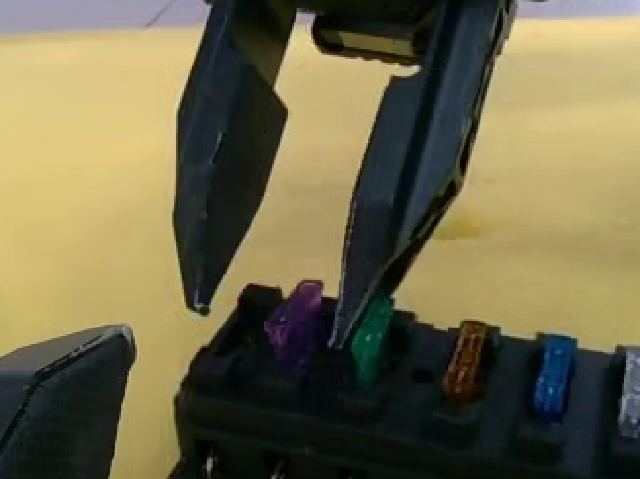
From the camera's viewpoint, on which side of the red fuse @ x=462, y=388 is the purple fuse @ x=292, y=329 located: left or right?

left

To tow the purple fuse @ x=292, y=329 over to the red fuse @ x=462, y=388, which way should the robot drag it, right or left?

right

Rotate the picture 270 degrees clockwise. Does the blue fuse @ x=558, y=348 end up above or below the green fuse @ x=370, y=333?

above

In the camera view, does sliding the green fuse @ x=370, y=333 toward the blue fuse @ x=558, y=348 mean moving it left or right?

right

